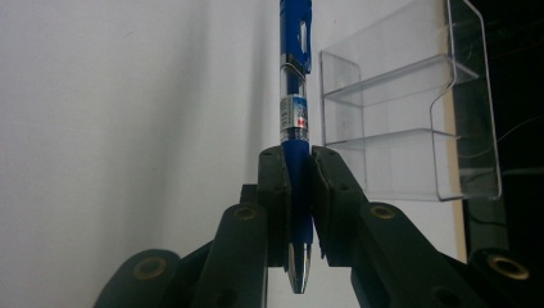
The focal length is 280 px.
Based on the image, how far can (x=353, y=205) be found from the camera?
0.071 meters

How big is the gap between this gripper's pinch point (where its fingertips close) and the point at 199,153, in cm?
7.2

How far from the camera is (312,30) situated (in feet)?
0.773

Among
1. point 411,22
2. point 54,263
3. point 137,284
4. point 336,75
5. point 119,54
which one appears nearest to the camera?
point 137,284

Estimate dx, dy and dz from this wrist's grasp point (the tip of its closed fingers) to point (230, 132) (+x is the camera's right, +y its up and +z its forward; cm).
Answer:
(-3.5, 2.0, 6.5)

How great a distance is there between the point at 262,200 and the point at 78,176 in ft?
0.335

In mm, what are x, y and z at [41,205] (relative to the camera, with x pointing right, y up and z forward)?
(-98, -22, 118)

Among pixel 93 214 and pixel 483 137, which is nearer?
pixel 93 214

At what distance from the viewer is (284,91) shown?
10.0 centimetres

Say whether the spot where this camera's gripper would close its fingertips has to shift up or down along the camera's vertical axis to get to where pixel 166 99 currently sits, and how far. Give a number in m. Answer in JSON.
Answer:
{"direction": "up", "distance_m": 0.037}

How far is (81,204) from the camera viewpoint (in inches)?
4.98

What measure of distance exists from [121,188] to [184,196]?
1.26 inches

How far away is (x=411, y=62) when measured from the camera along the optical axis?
0.170 m

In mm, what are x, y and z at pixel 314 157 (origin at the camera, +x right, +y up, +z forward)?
(14, -1, 90)

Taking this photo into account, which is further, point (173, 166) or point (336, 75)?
point (336, 75)

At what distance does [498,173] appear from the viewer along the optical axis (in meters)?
0.177

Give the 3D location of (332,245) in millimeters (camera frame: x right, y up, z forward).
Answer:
(16, -24, 73)

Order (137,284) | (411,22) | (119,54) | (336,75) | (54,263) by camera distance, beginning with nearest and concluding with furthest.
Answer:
(137,284) → (54,263) → (119,54) → (411,22) → (336,75)

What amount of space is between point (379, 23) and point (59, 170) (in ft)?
0.673

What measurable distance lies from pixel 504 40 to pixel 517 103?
34.0 cm

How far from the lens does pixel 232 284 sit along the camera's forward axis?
4.7 centimetres

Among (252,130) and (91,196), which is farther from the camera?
(252,130)

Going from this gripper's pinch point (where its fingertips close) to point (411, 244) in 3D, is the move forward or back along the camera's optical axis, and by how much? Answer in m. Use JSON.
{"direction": "back", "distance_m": 0.057}

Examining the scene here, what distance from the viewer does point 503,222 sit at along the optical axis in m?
1.282

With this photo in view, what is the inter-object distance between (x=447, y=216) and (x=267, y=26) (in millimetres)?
311

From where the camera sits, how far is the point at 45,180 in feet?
0.394

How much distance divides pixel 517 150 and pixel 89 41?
1668mm
